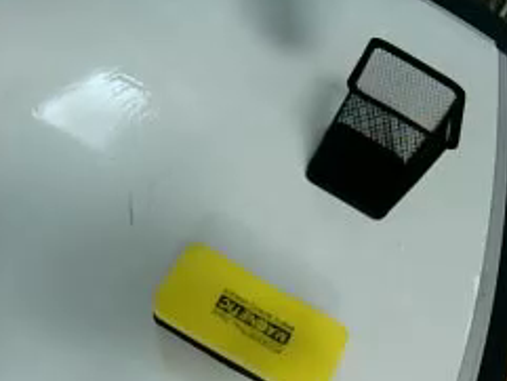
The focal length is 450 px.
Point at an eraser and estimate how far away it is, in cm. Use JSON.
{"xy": [251, 321], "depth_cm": 24.3}
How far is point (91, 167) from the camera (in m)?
0.306
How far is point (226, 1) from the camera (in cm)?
43.5
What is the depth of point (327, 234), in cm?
31.2
